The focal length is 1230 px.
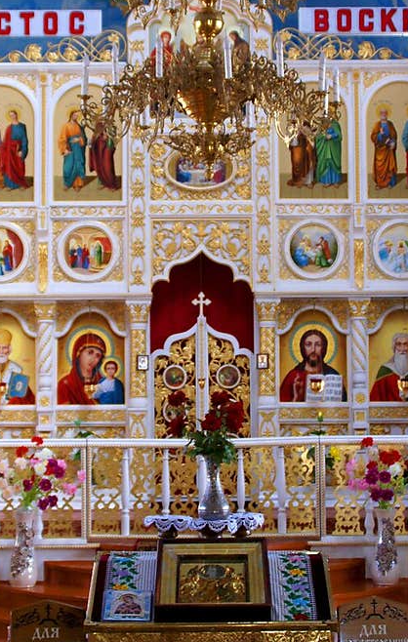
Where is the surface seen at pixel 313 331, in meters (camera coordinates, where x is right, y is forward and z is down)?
(1.36, 15.28, 0.13)

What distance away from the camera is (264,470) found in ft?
39.4

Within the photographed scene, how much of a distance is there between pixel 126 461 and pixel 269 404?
4.15m

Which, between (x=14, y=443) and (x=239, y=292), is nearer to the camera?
(x=14, y=443)

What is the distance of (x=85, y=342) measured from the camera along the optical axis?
1525 cm

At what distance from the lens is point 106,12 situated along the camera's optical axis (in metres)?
17.6

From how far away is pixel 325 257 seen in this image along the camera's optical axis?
49.3 feet

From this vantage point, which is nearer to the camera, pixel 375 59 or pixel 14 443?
pixel 14 443

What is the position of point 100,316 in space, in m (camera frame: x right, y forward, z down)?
(-1.28, 15.28, -0.05)

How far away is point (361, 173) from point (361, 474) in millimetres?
5548

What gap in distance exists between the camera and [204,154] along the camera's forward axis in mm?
8202

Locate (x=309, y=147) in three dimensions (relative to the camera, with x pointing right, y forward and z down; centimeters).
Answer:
(130, 1508, -212)

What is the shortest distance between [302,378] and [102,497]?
422cm

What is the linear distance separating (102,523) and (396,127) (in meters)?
6.42

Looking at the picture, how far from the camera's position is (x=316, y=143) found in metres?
15.1

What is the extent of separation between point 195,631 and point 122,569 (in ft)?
1.99

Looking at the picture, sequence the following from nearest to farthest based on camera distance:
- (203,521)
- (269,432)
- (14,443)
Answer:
1. (203,521)
2. (14,443)
3. (269,432)

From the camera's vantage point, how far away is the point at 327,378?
15167 millimetres

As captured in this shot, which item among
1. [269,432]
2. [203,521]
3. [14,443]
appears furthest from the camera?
[269,432]

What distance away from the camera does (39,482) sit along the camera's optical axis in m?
10.6

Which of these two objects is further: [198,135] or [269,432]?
[269,432]

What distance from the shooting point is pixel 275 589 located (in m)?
5.53

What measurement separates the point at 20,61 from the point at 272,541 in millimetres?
7220
